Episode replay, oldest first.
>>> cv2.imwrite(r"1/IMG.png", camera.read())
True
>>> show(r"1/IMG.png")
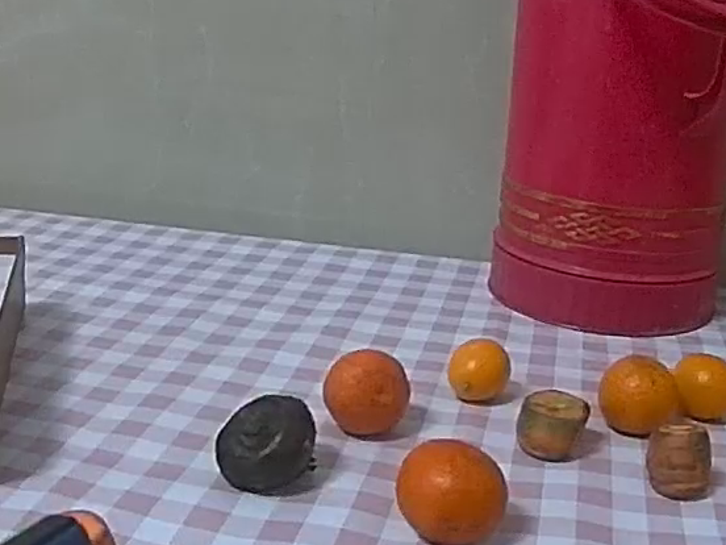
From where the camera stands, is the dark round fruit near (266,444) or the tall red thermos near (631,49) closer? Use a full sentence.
Of the two, the dark round fruit near (266,444) and the tall red thermos near (631,49), the one nearest the camera is the dark round fruit.
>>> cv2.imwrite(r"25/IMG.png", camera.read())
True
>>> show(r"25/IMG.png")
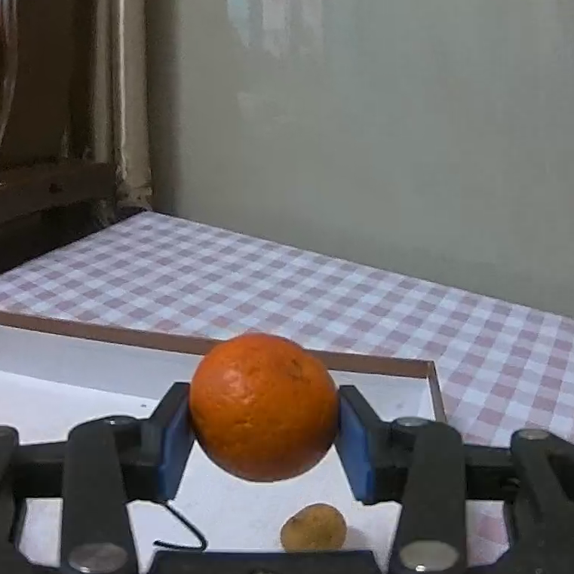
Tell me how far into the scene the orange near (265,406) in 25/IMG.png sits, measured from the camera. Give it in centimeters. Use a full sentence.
From the lens, the orange near (265,406) in 25/IMG.png is about 11.4 cm away.
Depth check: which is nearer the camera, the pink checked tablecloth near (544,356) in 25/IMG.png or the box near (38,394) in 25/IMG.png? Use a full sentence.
Between the pink checked tablecloth near (544,356) in 25/IMG.png and the box near (38,394) in 25/IMG.png, the one more in the foreground is the box.
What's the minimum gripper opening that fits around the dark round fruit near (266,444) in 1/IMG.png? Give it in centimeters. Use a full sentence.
The breadth of the dark round fruit near (266,444) in 1/IMG.png is about 4.2 cm.
